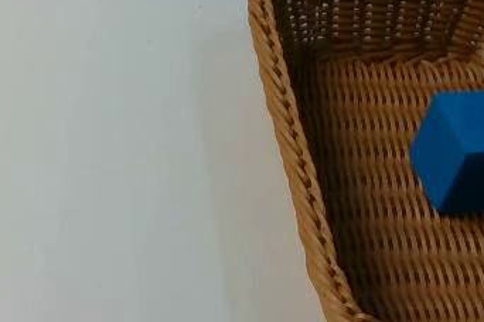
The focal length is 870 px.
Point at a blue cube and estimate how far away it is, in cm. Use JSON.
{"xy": [480, 147], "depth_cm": 47.5}
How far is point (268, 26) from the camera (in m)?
0.531
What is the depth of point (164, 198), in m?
0.521
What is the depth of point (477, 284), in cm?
48.5
